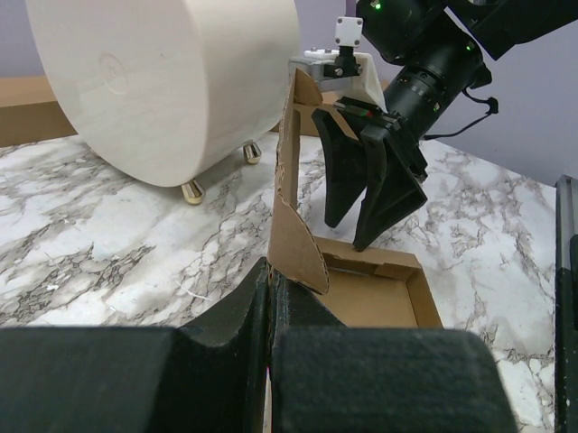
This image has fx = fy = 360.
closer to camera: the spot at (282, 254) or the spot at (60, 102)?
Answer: spot at (282, 254)
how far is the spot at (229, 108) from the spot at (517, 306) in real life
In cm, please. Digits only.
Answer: 36.3
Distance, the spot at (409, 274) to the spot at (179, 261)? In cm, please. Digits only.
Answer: 23.1
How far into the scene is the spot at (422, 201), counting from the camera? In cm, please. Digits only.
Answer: 32.9
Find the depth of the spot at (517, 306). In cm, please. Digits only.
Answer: 37.9
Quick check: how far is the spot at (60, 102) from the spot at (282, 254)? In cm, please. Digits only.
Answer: 41.6
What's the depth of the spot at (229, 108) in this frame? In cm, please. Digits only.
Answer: 33.0
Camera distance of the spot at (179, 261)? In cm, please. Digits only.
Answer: 34.4
